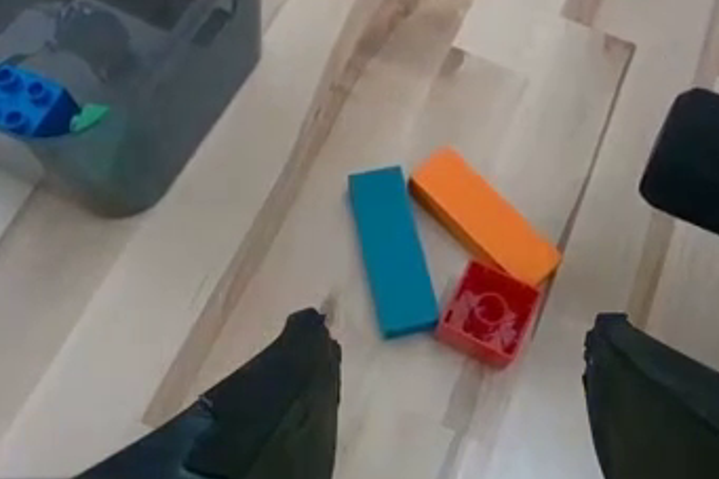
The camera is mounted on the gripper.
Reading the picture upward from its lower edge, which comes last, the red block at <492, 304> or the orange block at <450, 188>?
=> the orange block
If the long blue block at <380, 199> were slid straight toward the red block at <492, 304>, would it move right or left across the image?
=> right
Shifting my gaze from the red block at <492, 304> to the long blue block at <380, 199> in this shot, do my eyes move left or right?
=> left
